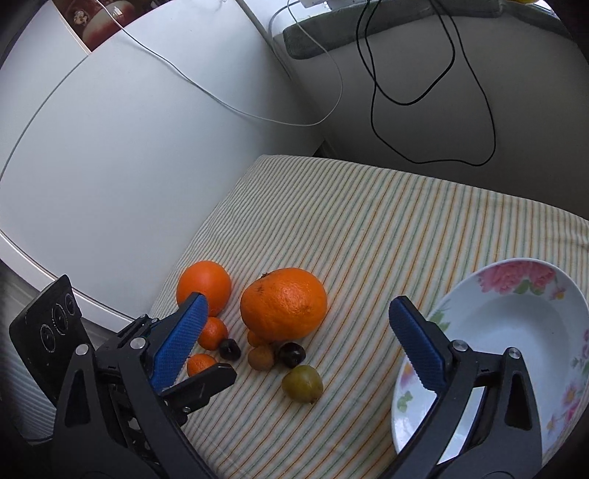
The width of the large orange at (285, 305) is 0.073 meters.
